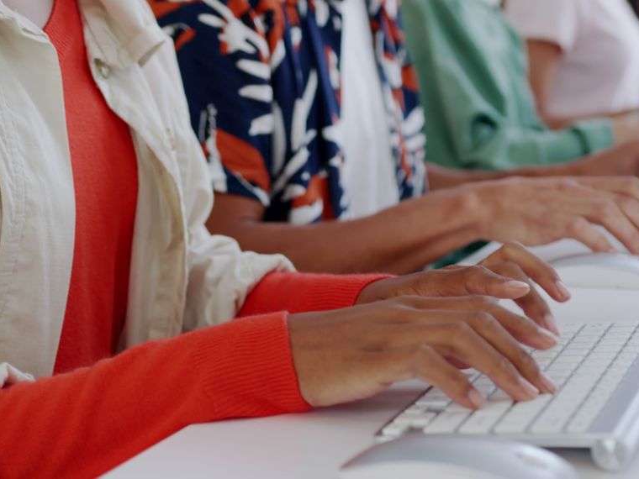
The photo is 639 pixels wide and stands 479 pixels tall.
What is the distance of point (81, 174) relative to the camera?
0.80 metres

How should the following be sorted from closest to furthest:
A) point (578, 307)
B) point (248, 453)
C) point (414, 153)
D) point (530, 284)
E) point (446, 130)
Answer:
point (248, 453) → point (530, 284) → point (578, 307) → point (414, 153) → point (446, 130)

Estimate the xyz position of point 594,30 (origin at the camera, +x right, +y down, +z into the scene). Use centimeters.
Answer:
(63, -48, 240)

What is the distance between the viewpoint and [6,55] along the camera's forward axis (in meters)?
0.74

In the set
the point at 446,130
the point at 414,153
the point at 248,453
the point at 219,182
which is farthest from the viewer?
the point at 446,130

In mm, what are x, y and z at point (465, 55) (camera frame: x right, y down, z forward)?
(266, -336, 1895)

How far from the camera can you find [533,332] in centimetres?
61

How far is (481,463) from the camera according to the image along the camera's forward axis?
46 centimetres

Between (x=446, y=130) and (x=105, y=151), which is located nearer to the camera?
(x=105, y=151)

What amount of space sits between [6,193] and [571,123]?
5.72 feet

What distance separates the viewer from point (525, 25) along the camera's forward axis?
223 cm

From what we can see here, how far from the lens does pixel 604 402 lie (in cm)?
54

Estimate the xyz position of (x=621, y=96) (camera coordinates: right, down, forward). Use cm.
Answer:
(74, -35, 255)

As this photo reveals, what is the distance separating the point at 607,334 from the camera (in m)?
0.69

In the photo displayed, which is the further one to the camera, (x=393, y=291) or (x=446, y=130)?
(x=446, y=130)

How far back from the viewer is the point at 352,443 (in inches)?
22.0

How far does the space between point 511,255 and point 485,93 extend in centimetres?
121

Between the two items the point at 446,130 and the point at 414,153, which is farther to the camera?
the point at 446,130

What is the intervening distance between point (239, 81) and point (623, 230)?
423 mm

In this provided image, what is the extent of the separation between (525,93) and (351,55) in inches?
31.6

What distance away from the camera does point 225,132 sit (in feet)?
3.61

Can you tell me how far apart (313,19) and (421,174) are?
0.35 metres

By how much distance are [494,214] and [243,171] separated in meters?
0.27
